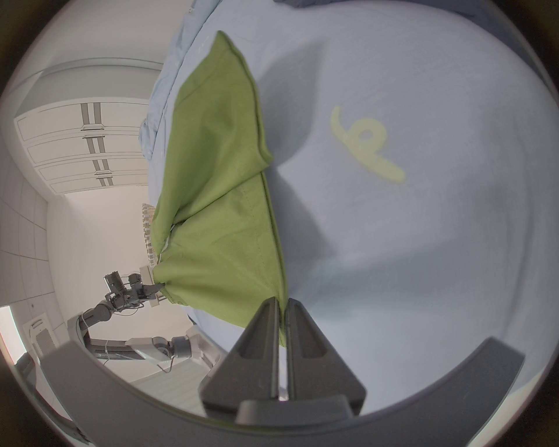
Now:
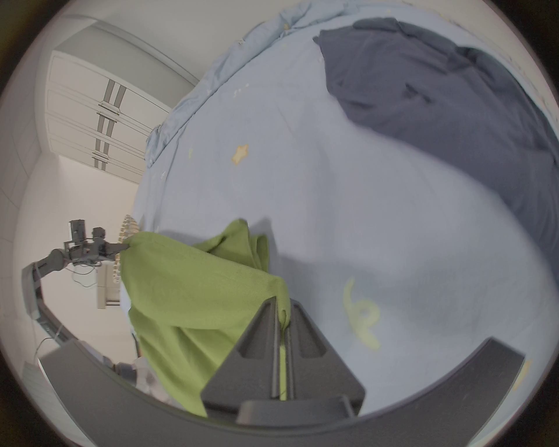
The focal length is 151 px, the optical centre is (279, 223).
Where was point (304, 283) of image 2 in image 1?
[288, 139]
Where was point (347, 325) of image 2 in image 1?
[350, 160]
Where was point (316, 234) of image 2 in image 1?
[288, 91]
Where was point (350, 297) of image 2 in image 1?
[342, 126]
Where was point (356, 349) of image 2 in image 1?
[375, 189]
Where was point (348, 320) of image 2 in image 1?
[349, 153]
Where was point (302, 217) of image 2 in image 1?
[272, 87]
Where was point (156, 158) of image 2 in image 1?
[153, 148]
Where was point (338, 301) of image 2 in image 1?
[330, 137]
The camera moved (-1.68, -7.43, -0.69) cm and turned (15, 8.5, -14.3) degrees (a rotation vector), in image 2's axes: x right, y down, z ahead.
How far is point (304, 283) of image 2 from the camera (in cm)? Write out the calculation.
Same point in image 1: (288, 139)
Lens distortion: too large to triangulate
Depth ≈ 11.1 cm
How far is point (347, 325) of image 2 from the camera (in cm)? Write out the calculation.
Same point in image 1: (350, 160)
Lens distortion: too large to triangulate
Depth ≈ 8.7 cm
